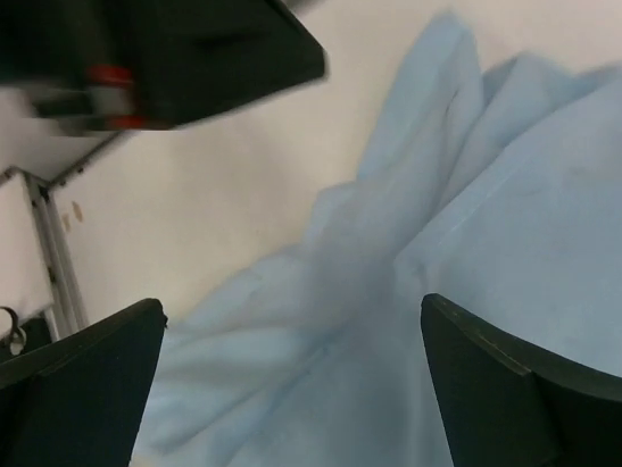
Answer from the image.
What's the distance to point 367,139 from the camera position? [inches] I'd say 16.5 in.
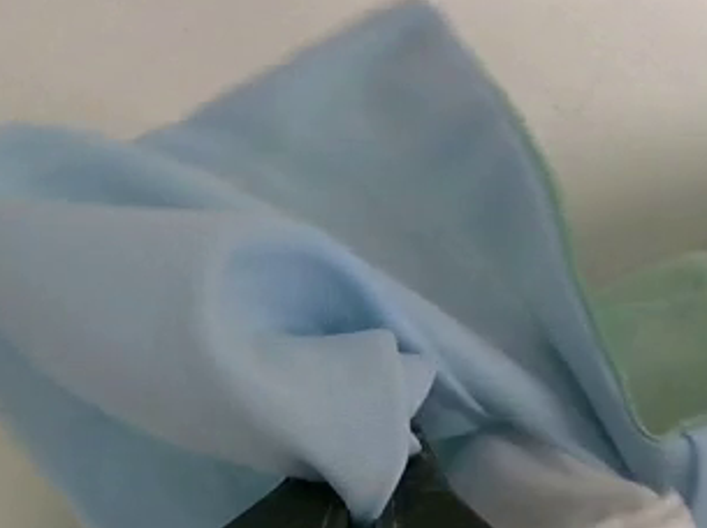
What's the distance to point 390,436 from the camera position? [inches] I'd say 4.5 in.
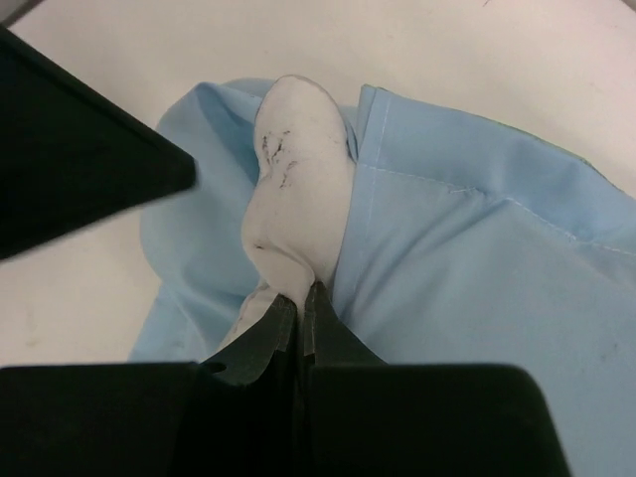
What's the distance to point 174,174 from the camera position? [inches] I'd say 5.8 in.
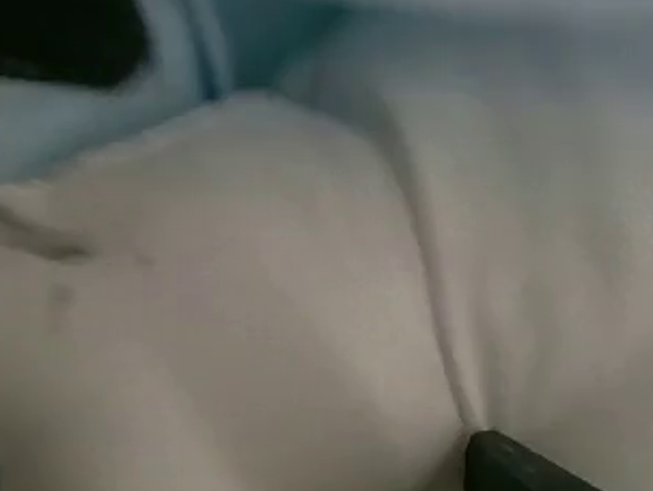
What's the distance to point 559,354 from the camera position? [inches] I'd say 5.7 in.
